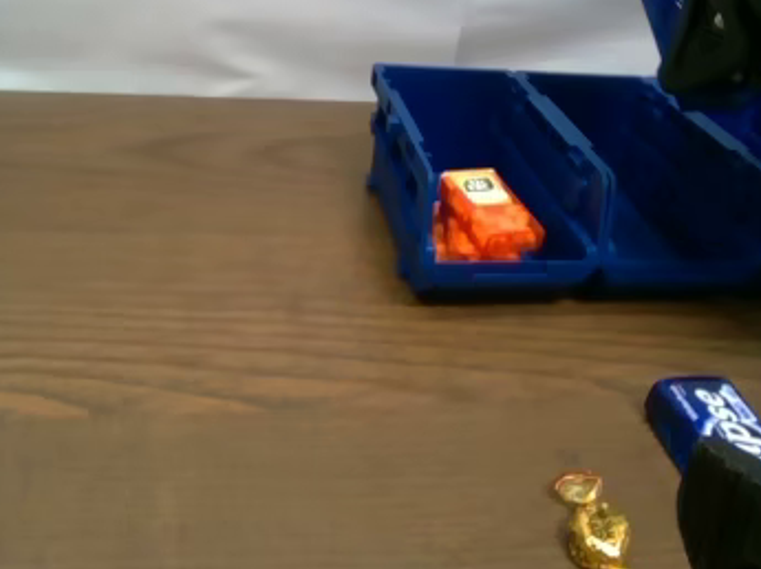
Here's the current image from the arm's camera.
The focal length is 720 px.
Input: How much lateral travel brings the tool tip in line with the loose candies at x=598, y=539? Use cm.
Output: Approximately 10 cm right.
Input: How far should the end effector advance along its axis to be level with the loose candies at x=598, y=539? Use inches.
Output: 5 in.
